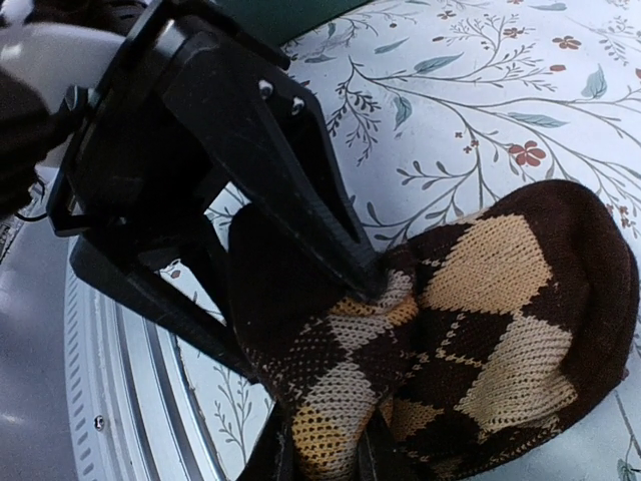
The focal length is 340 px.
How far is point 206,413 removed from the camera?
0.439 ft

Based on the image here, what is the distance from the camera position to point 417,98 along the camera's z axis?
0.553 ft

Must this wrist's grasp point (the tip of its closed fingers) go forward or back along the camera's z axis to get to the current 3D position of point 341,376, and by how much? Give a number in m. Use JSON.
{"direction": "back", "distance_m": 0.020}

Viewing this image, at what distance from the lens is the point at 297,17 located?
0.859 ft

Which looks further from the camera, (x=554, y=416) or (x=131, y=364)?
(x=131, y=364)

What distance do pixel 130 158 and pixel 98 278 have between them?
0.041 metres

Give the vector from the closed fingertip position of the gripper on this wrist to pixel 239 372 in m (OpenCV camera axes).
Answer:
(-0.029, -0.008, 0.012)

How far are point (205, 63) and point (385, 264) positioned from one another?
0.076 meters

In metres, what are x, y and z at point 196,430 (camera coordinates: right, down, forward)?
(-0.057, 0.087, 0.132)

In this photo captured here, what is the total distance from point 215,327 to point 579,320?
108mm

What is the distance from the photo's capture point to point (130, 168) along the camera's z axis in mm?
93

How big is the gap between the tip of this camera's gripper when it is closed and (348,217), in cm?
5.9

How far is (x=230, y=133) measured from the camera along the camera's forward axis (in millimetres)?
74

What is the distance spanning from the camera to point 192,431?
0.132m

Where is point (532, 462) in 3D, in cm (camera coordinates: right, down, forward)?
(6.3, 6.7, 7.4)

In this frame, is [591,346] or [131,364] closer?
[591,346]

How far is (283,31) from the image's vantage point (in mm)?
272

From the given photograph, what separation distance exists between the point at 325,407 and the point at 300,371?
10 mm

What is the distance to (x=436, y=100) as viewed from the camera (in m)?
0.162

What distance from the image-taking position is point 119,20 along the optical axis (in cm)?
9.4

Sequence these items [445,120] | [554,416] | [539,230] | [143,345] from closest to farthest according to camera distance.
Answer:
[554,416], [539,230], [445,120], [143,345]

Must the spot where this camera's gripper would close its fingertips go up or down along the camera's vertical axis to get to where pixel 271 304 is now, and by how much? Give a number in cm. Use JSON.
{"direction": "up", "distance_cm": 3.5}

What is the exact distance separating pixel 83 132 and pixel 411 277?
112 mm

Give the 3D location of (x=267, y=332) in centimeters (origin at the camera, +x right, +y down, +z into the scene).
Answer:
(-1.4, 2.4, 8.3)

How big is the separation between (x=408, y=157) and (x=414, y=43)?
0.342ft

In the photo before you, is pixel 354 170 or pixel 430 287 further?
pixel 354 170

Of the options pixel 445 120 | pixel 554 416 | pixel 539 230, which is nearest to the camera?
pixel 554 416
